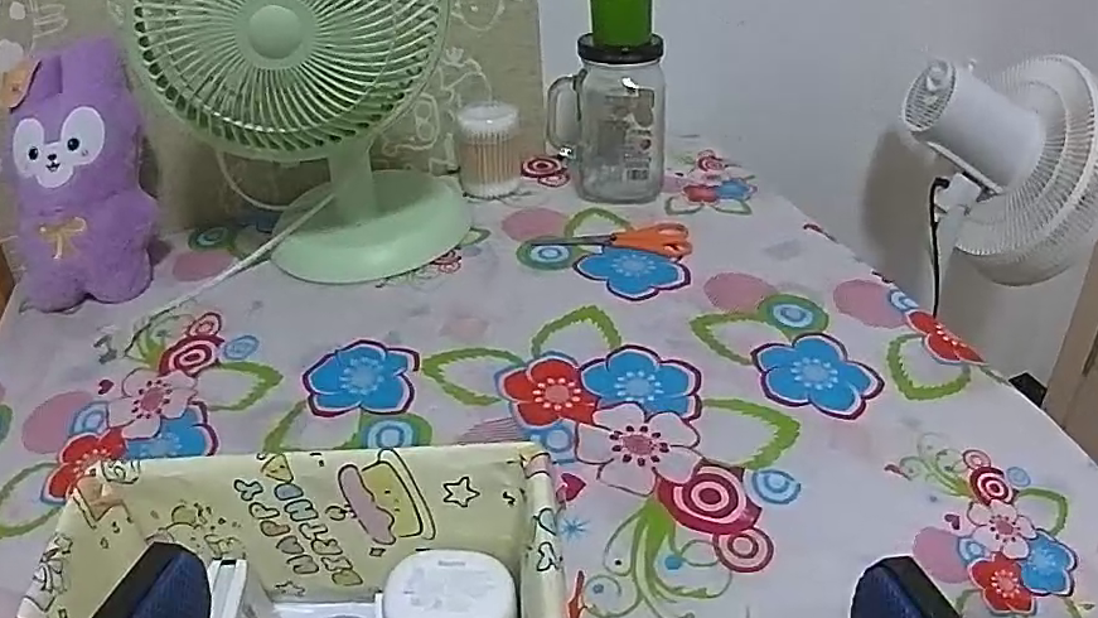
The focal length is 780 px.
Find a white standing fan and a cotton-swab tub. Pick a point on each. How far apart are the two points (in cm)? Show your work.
White standing fan: pixel (1022, 155), depth ≈ 72.0 cm
Cotton-swab tub: pixel (489, 149), depth ≈ 67.2 cm
Difference in the image plane ≈ 58.6 cm
Depth difference = 72.0 - 67.2 = 4.8 cm
Straight-line distance = √(difference in the image plane² + depth difference²) = √(58.6² + 4.8²) = 58.8 cm
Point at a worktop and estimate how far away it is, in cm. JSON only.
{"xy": [644, 357], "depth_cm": 48.8}
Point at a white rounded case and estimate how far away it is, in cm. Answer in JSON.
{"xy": [451, 597], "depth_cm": 28.3}
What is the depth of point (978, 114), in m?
0.70
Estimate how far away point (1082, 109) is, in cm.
66.6
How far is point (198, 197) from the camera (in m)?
0.68
